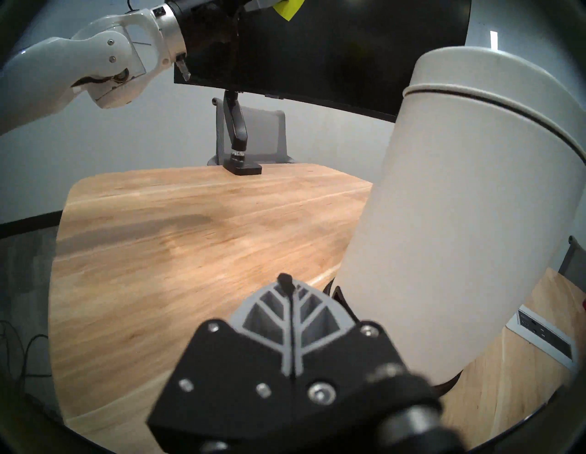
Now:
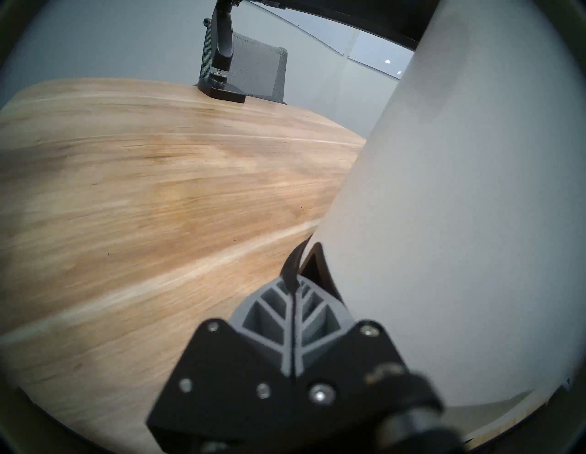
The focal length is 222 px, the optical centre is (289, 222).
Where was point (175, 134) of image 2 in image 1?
[228, 218]
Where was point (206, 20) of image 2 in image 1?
[214, 100]
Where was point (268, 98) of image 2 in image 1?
[274, 156]
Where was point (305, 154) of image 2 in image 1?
[318, 212]
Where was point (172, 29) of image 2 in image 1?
[178, 101]
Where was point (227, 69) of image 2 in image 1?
[244, 149]
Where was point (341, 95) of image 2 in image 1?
[336, 134]
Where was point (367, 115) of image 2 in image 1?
[364, 148]
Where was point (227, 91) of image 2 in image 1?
[247, 167]
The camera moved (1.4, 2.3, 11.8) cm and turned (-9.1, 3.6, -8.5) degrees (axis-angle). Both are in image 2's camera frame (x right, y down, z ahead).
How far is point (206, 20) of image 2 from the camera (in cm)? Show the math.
In image 1: (214, 100)
Lens distortion: too large to triangulate
Estimated depth ≈ 68.8 cm
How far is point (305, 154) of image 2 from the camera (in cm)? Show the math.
In image 1: (318, 212)
Lens distortion: small
With the camera's turn undone = (318, 212) rotated by (9.1, -3.6, 8.5) degrees = (308, 180)
Shift in y = 180 - 154 = 26 px
Pixels from centre = 180 - 222 = -42 px
Depth = (focal length × move down - pixels from centre × move ahead) / shift = (222 × 2.3 - (-42) × 11.8) / 26 = (510.6 - (-495.6)) / 26 = 1006.2 / 26 = 38.7 cm
